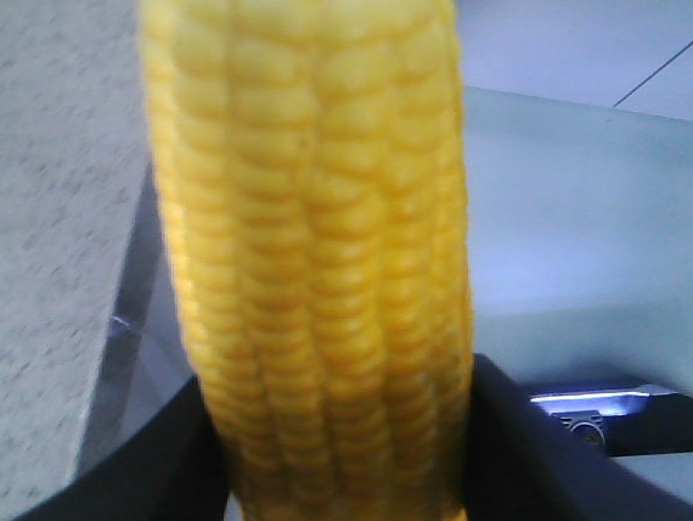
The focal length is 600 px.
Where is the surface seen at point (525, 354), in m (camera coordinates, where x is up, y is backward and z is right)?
(-0.170, -1.095, 0.323)

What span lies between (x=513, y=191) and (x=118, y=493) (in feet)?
3.848

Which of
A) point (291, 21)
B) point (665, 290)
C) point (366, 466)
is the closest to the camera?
point (291, 21)

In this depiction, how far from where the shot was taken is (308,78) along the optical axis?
7.0 cm

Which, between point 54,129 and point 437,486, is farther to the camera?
point 54,129

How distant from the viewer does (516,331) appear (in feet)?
3.652

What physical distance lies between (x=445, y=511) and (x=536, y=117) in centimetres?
121.7

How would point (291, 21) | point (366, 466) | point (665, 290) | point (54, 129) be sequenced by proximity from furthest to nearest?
point (665, 290), point (54, 129), point (366, 466), point (291, 21)

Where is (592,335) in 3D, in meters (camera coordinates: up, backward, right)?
(-0.140, -1.140, 0.460)

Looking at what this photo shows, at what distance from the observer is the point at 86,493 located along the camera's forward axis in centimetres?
7.5

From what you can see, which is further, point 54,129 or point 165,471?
point 54,129

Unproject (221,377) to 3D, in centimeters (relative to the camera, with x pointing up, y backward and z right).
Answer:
(-1.7, -8.8, -1.8)

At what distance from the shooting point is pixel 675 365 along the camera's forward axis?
115.6 cm

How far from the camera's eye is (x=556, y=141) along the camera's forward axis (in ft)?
4.014

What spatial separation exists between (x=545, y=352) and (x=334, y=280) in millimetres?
1109

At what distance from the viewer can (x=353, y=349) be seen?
0.084 metres

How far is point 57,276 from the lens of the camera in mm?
228

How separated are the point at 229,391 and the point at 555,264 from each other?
44.07 inches

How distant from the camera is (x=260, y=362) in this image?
8.5 centimetres

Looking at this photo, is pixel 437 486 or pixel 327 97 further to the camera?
pixel 437 486

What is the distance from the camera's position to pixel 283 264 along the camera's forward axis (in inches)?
3.11

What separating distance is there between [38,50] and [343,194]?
0.215 meters
